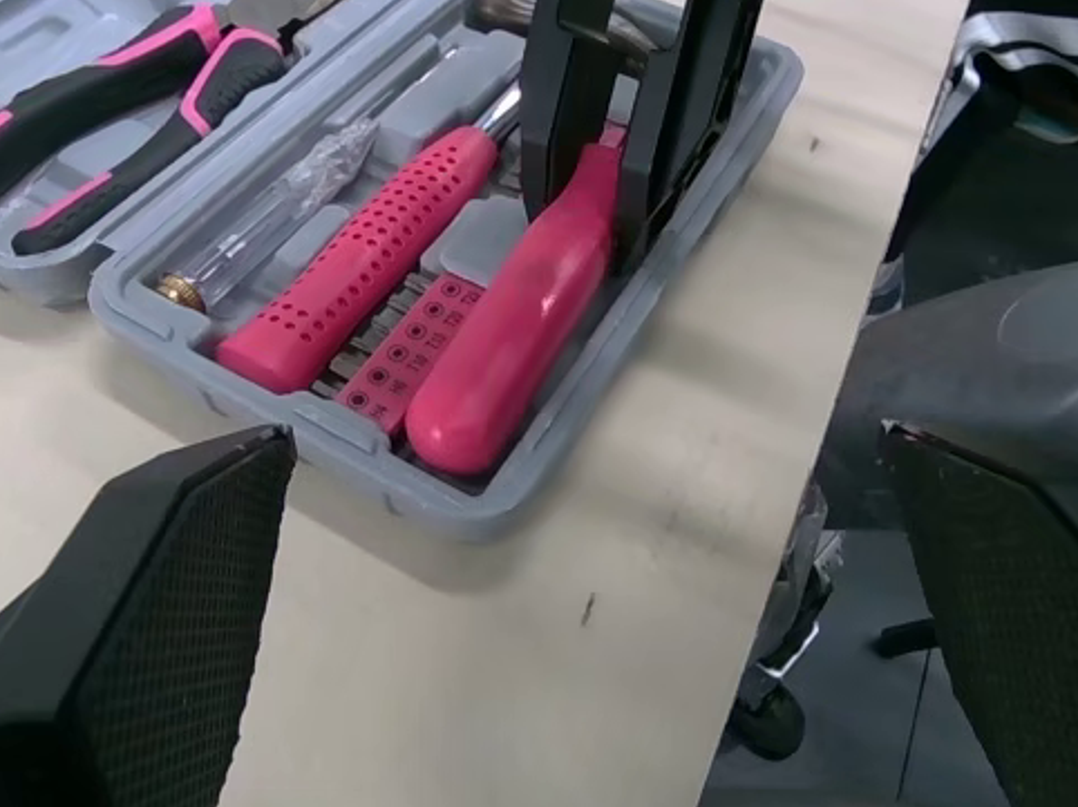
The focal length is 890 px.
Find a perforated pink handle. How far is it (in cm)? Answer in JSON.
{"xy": [282, 349], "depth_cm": 19.6}
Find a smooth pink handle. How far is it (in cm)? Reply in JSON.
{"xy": [475, 394], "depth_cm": 18.7}
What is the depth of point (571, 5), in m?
0.194
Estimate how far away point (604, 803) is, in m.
0.157
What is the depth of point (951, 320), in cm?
39.7
